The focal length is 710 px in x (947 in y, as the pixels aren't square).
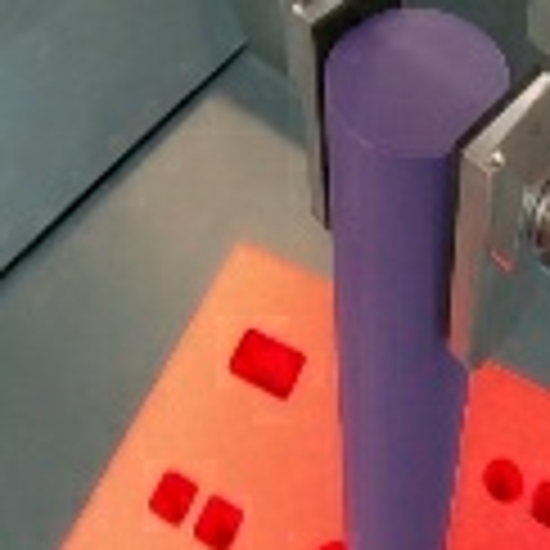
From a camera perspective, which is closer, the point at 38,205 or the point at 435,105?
the point at 435,105

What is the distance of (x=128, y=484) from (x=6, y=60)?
253mm

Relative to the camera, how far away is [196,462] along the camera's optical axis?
1.125ft

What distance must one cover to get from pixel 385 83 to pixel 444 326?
41 mm

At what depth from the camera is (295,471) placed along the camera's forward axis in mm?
335

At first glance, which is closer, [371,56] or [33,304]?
[371,56]

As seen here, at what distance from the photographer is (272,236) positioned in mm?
475

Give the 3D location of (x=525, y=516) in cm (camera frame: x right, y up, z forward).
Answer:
(11.7, -8.4, 31.0)

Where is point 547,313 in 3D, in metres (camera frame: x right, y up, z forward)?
(0.171, -0.017, 0.425)

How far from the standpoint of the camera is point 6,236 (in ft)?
1.57

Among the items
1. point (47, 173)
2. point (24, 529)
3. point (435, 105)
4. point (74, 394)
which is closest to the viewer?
point (435, 105)

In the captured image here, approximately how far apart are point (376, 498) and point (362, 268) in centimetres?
6.3

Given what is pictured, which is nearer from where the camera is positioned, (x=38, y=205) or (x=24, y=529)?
(x=24, y=529)

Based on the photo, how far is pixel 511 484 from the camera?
32.8cm

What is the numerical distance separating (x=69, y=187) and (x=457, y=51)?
403 mm

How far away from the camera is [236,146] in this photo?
1.708ft

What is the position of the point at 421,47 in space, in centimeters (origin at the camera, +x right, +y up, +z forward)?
(2.8, 3.3, 13.6)

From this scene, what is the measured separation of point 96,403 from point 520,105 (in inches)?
13.74

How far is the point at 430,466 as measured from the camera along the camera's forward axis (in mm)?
176

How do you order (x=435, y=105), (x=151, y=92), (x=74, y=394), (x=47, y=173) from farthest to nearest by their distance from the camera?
(x=151, y=92)
(x=47, y=173)
(x=74, y=394)
(x=435, y=105)

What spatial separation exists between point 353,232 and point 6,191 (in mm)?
392

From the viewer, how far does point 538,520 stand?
1.078 feet

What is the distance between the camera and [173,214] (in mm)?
493
